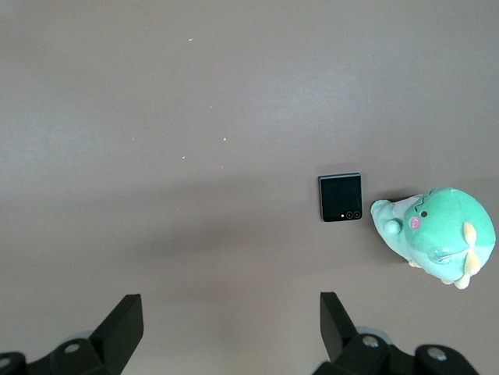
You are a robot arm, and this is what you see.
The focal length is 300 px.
side-to-side offset of the phone at (341, 197) from fingertips
Answer in a sentence.
That's 6.9 in to the right.

How far does the TCP still need to travel forward to reach the level of the phone at (341, 197)? Tell me briefly.
14.8 in.

